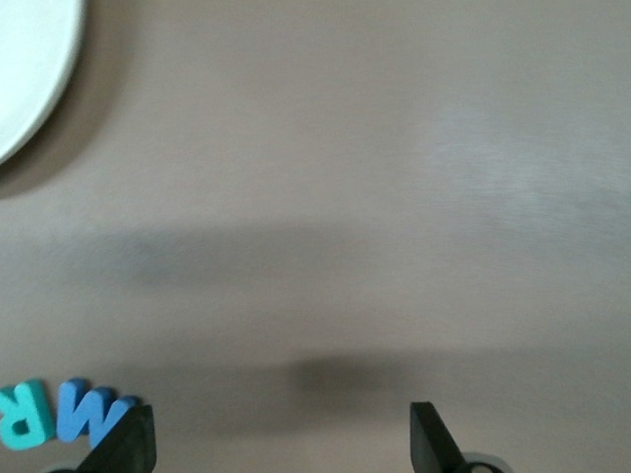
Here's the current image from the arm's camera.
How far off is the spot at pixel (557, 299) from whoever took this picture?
0.206 meters.
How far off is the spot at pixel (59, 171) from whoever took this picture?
0.226 meters.
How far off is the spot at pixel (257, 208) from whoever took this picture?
0.217 meters.
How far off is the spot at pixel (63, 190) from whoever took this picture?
0.226 meters.
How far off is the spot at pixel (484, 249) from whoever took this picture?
0.208 meters.
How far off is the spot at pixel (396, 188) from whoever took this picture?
0.211 meters.
